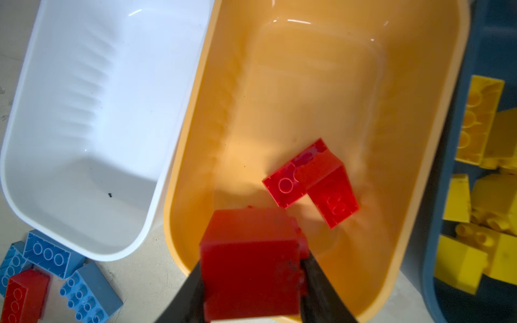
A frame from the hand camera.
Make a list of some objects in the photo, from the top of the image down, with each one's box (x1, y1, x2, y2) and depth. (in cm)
- orange plastic bin: [164, 0, 469, 322]; 17.1 cm
- white plastic bin: [0, 0, 213, 261]; 21.9 cm
- yellow toy brick: [443, 174, 471, 223]; 13.8 cm
- blue toy brick: [23, 230, 86, 279]; 21.3 cm
- yellow toy brick: [434, 235, 488, 294]; 13.5 cm
- blue toy brick: [60, 262, 123, 323]; 20.6 cm

